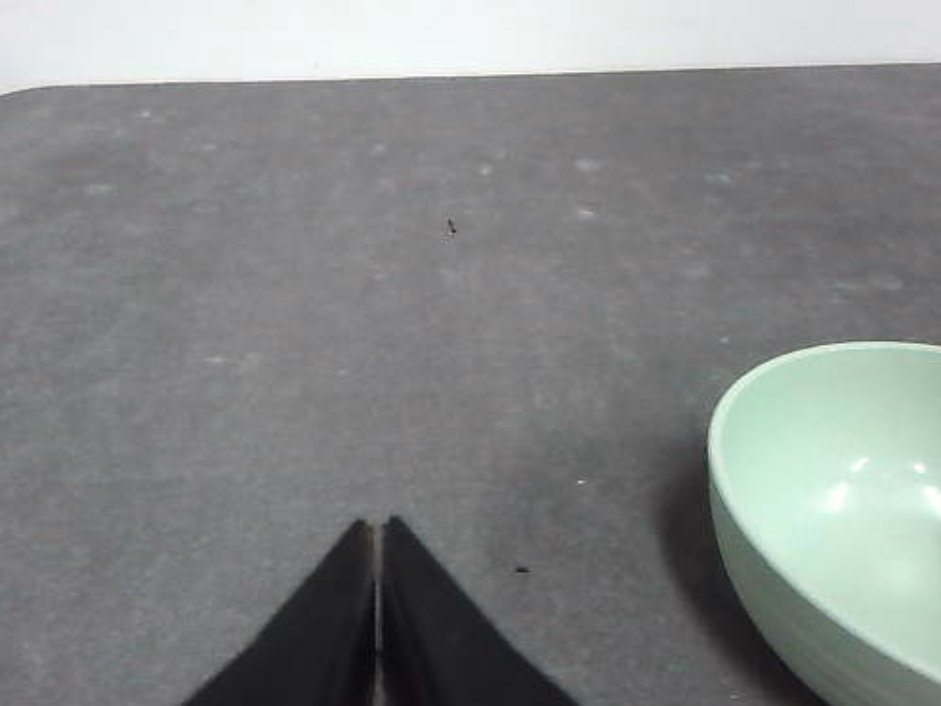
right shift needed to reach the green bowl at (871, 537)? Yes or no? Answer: yes
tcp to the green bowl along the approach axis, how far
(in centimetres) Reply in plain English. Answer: Projected onto the approach axis, the distance from the fingertips to the green bowl comes to 13.1 centimetres.
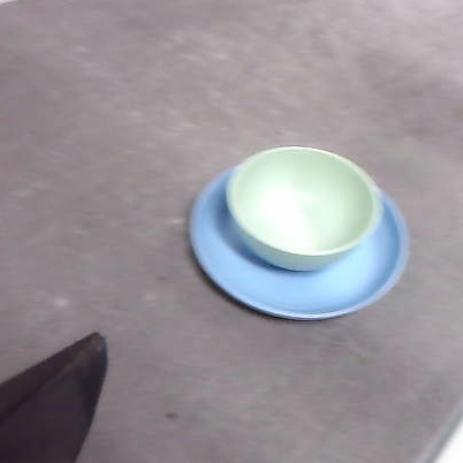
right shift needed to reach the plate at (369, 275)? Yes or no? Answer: yes
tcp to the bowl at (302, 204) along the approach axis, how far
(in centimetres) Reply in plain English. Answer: Projected onto the approach axis, the distance from the fingertips to the bowl at (302, 204) comes to 39.4 centimetres.
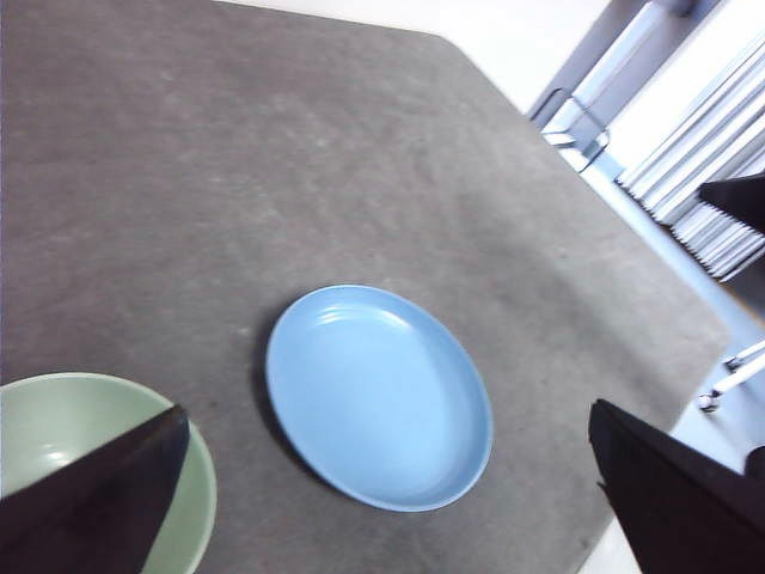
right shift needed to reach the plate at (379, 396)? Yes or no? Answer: no
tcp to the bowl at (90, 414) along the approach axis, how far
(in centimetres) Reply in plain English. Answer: Projected onto the approach axis, the distance from the fingertips to the bowl comes to 16.0 centimetres.
